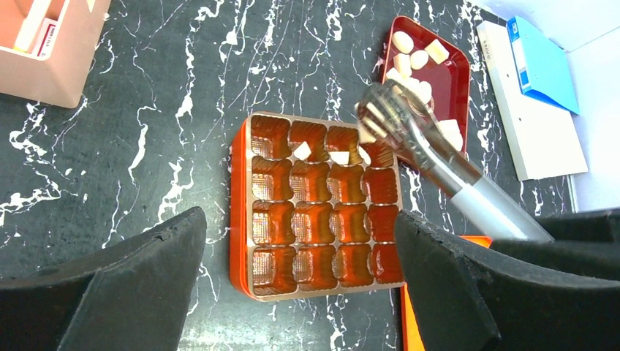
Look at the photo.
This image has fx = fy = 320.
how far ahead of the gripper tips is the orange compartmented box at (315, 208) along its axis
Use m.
0.117
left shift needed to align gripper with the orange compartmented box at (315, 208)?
no
